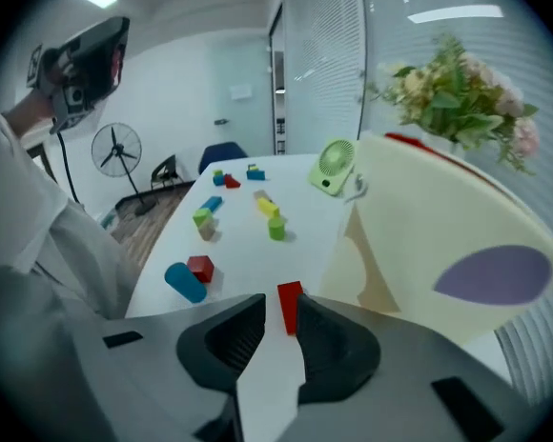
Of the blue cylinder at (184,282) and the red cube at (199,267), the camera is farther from the red cube.
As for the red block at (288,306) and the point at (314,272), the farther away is the point at (314,272).
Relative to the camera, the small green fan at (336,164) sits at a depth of 14.4 inches.
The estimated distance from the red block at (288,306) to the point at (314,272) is 2.6 inches.
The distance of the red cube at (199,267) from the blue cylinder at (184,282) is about 1.5 inches.
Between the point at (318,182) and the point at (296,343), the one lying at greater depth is the point at (318,182).
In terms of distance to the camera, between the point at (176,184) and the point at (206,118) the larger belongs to the point at (176,184).
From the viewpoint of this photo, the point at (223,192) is 16.3 inches away.
